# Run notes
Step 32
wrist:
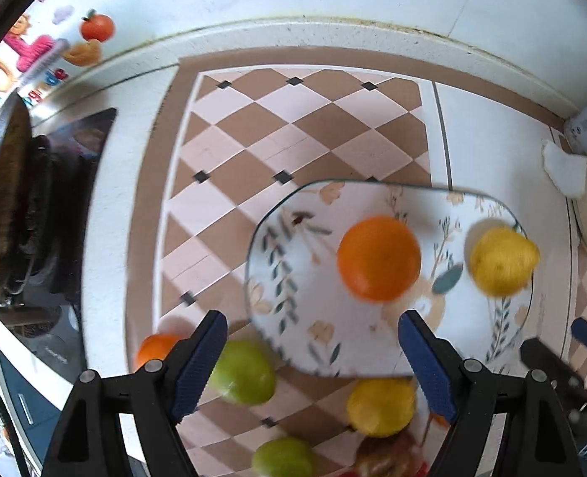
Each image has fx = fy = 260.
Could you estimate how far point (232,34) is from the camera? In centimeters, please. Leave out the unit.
23.3
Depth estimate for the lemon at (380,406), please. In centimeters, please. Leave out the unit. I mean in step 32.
15.6
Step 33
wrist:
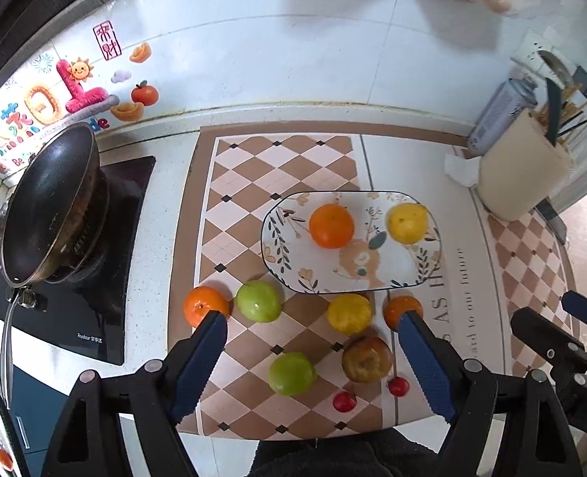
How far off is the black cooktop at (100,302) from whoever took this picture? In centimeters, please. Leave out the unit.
34.9
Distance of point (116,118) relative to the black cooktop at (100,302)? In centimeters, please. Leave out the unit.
38.5
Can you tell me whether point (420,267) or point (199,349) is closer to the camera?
point (199,349)
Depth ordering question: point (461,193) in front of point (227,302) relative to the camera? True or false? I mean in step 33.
False.
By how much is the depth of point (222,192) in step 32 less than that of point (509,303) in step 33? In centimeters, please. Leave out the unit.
10.4
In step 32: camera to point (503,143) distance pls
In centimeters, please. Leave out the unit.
22.0
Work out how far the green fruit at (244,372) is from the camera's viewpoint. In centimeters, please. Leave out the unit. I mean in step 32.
17.3
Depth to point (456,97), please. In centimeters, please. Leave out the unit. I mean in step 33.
40.4
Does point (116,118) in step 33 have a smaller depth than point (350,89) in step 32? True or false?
False.
